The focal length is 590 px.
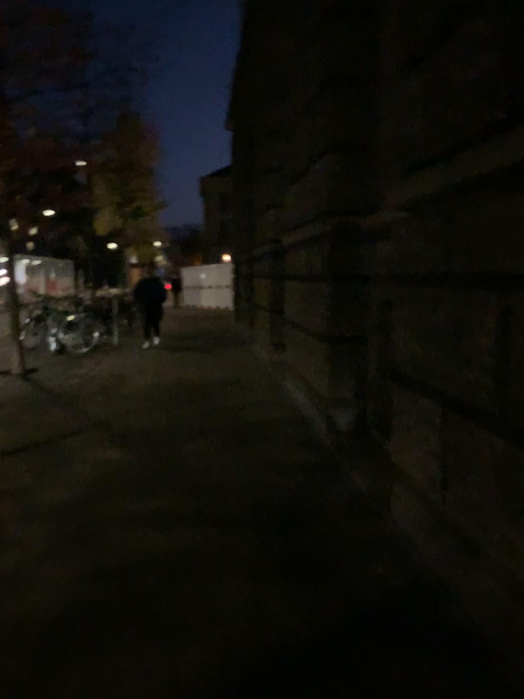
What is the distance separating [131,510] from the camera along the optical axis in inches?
133

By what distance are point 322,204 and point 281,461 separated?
2.12 meters

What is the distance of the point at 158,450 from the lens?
4.56 metres

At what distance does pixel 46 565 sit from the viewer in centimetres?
275

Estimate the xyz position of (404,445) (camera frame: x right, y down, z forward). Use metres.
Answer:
(0.73, 0.53, 3.00)

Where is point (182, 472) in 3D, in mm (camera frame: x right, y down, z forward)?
(-536, 896, 4020)

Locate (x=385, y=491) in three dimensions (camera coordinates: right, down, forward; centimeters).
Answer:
(71, 86, 337)

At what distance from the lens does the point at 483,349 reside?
2125 millimetres

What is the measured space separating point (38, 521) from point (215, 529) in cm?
102

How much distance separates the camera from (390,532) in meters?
2.99

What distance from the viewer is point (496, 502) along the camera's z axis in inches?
80.0

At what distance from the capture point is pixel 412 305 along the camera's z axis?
282 cm

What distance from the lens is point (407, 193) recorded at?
2764 mm

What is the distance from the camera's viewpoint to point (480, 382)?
2154mm
